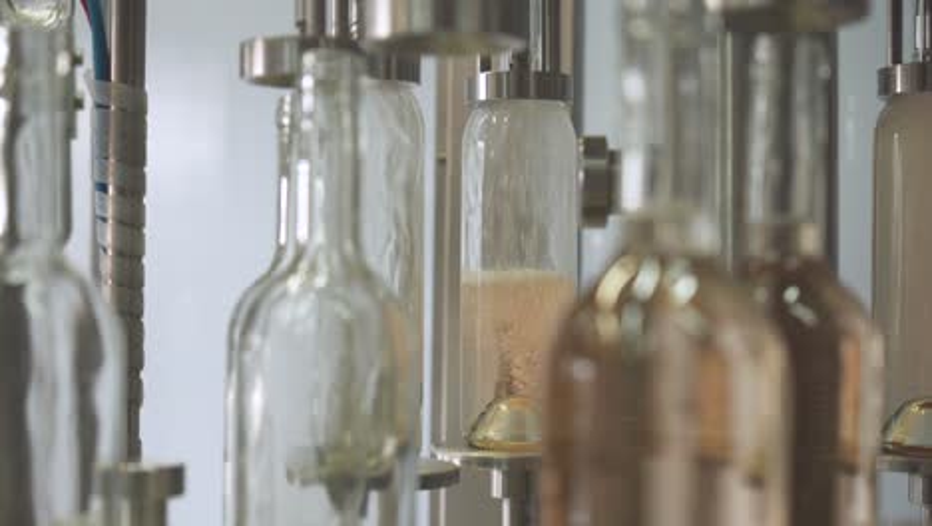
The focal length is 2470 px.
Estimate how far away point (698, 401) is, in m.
0.818
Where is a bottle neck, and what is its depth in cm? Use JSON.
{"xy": [789, 144], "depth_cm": 87.4}
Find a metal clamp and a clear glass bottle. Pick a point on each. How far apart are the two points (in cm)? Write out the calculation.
Metal clamp: pixel (520, 86), depth ≈ 139.2 cm
Clear glass bottle: pixel (512, 260), depth ≈ 148.6 cm
Offset across the image ≈ 9.8 cm
Depth offset = 148.6 − 139.2 = 9.4 cm
Distance = √(offset across the image² + depth offset²) = √(9.8² + 9.4²) = 13.6 cm
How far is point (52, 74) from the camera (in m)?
0.967
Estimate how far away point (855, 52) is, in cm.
189.3
